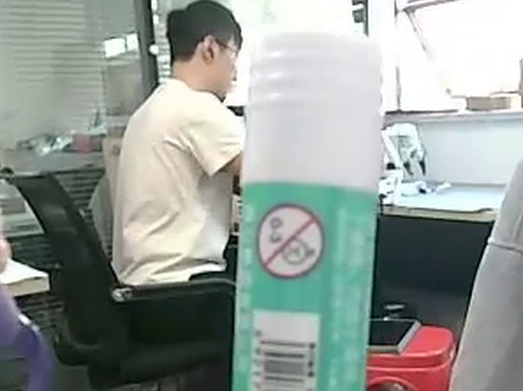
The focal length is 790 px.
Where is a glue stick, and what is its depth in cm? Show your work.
Pixel: (303, 333)
Opposite edges: (236, 320), (367, 327)
Size in pixels = sqrt((367 - 236)**2 + (327 - 320)**2) = 131 px
True size ~ 2.1 cm
Depth = focal length * true size / size in pixels = 790 * 2.1 / 131 = 12.7 cm
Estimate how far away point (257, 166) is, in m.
0.126
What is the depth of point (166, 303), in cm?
209.5
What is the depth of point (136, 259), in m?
2.158
